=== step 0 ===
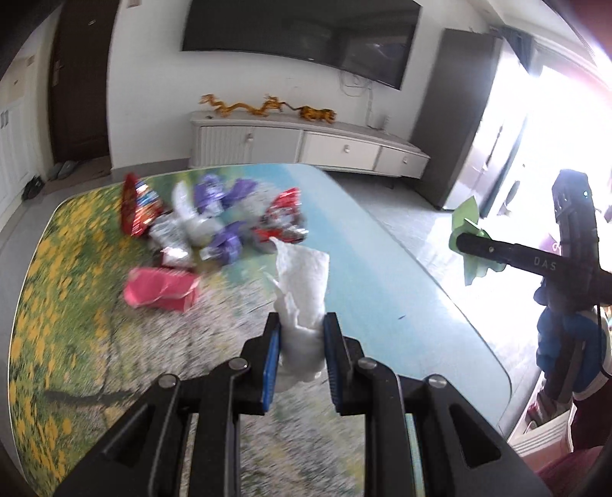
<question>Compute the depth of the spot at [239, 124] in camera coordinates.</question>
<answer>Maybe 105.3 centimetres.</answer>
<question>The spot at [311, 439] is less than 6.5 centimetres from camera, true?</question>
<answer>no</answer>
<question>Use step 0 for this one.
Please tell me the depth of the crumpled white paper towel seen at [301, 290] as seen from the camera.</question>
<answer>Maybe 11.9 centimetres.</answer>
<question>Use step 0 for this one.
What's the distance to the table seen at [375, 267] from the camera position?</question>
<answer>The camera is 30.2 centimetres from the table seen at [375, 267].</answer>
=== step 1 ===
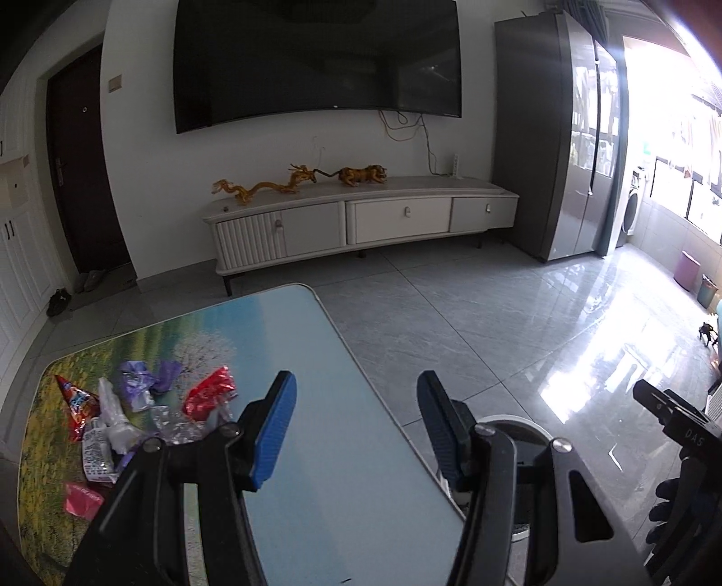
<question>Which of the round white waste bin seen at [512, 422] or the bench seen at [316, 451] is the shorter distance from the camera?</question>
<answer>The bench is closest.</answer>
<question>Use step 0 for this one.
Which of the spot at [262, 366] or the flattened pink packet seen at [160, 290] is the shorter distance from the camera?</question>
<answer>Should be the spot at [262, 366].</answer>
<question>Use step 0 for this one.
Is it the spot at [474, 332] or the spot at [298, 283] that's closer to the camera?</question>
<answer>The spot at [298, 283] sits closer.</answer>
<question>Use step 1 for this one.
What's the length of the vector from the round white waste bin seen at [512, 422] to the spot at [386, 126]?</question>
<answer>Approximately 150.7 centimetres.</answer>
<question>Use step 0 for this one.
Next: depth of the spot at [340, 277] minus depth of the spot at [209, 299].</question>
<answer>The gap is 5.8 centimetres.</answer>
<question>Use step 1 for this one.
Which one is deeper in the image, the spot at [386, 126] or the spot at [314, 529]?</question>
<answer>The spot at [386, 126] is the farther one.</answer>
